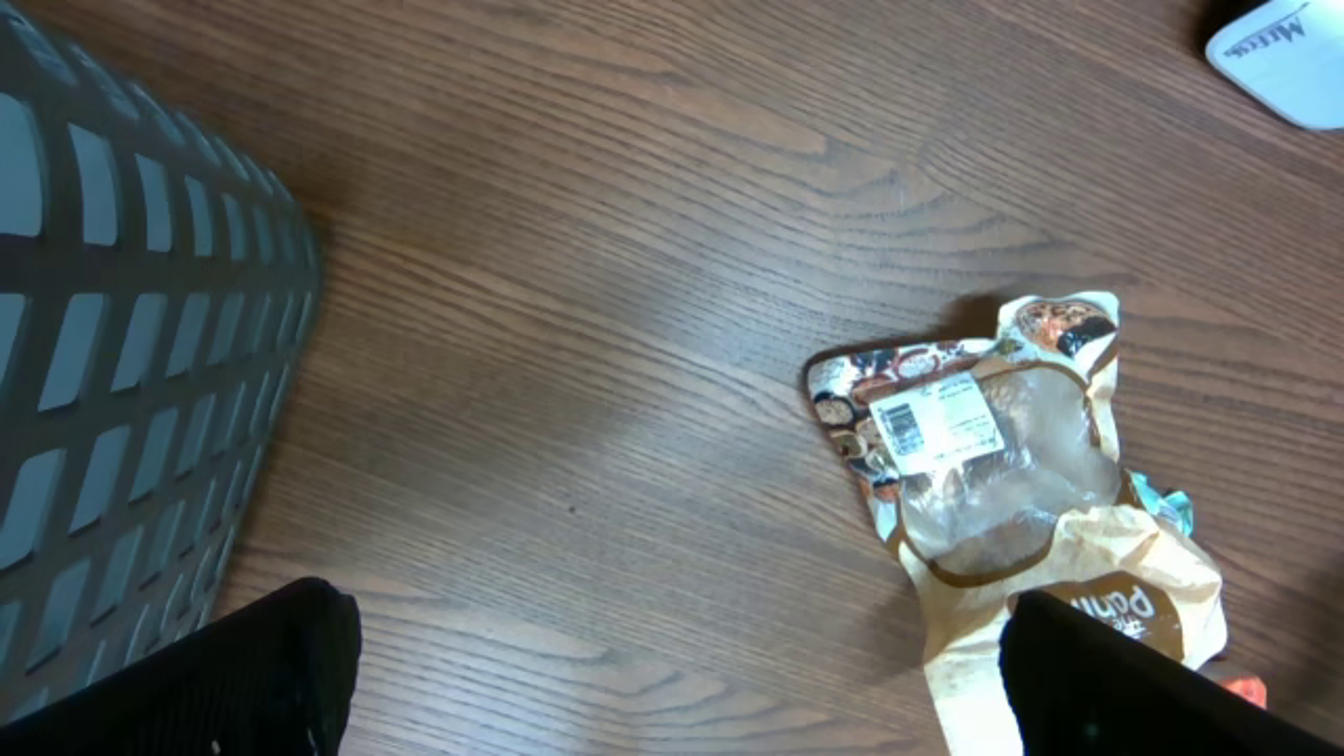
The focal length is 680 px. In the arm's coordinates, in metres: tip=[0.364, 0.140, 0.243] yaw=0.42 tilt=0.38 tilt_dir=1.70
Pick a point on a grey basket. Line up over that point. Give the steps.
Grey basket: pixel (160, 276)
Going straight down, the gripper lands at: (618, 399)
Error right in the picture ≈ -0.115 m
Error up in the picture ≈ 0.051 m
Picture right, in the arm's axes = (cos(yaw), sin(yaw)) = (cos(0.42), sin(0.42)) = (0.913, 0.408)
Picture up, in the arm's axes = (-sin(yaw), cos(yaw)) = (-0.408, 0.913)
Move = error right × picture right + error up × picture up = -0.115 × (0.913, 0.408) + 0.051 × (-0.408, 0.913) = (-0.126, 0.000) m
New position = tip + move = (0.364, 0.140) + (-0.126, 0.000) = (0.238, 0.140) m
Length of the move = √((-0.126)² + 0.000²) = 0.126 m
Lined up before the move (within 0.02 m)? 0.126 ≥ 0.02, so no
